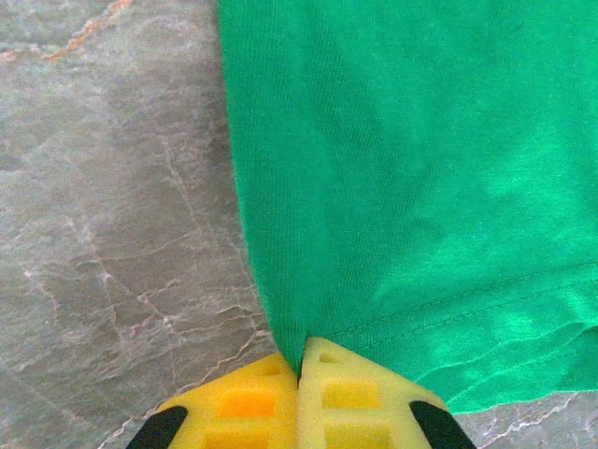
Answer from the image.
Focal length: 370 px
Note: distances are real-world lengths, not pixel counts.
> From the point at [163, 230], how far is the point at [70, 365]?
3.8 cm
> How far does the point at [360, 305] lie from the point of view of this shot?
9.5 cm from the camera.
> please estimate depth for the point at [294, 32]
I'd say 7.5 cm.
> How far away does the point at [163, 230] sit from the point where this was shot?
Somewhere near 8.2 cm.
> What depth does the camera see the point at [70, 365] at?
I'd estimate 8.4 cm.
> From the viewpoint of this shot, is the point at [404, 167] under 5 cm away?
Nope
